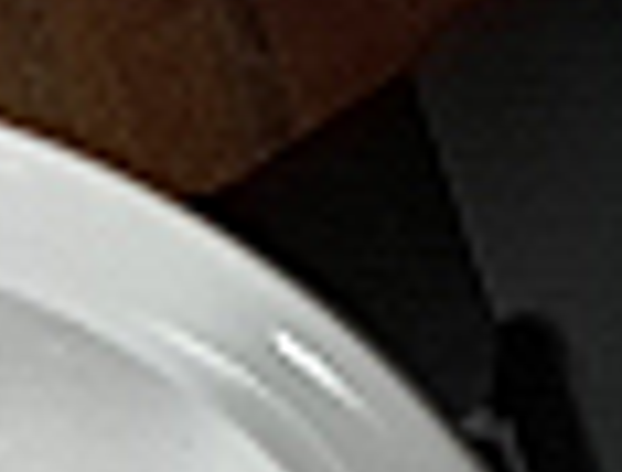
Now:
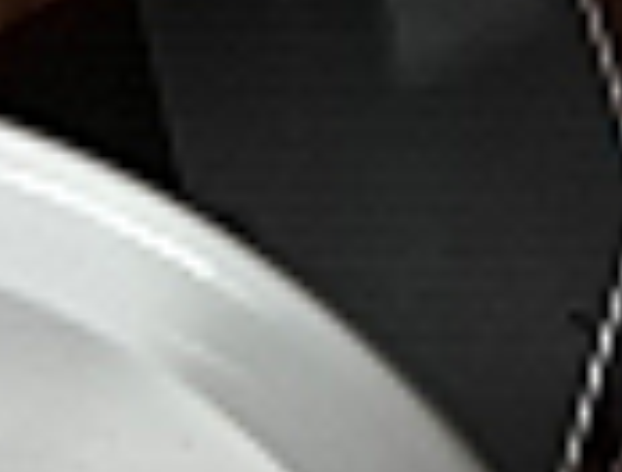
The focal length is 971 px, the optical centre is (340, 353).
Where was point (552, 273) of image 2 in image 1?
out of view
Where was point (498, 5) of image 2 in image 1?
out of view
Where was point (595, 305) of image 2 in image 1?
out of view
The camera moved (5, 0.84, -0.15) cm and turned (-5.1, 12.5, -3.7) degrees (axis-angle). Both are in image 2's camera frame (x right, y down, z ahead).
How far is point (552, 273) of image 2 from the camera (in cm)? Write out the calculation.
In image 1: out of view, so can't triangulate
Depth by eye ≈ 43.2 cm
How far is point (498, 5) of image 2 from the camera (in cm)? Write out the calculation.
In image 1: out of view, so can't triangulate
Depth by eye ≈ 44.0 cm
